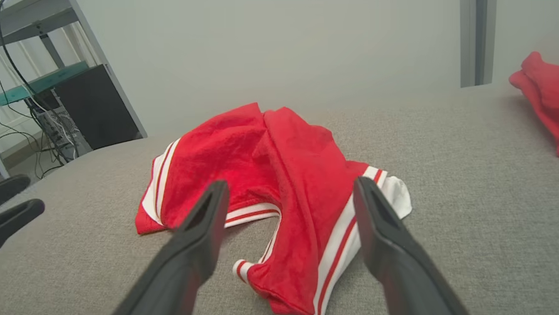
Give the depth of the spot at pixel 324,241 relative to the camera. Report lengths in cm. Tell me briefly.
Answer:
About 20.0 cm from the camera.
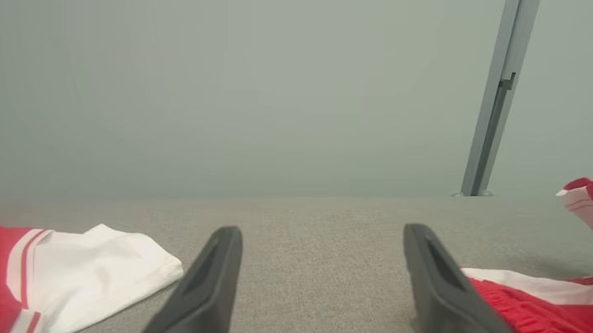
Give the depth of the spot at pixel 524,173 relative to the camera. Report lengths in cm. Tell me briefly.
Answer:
About 87.4 cm from the camera.
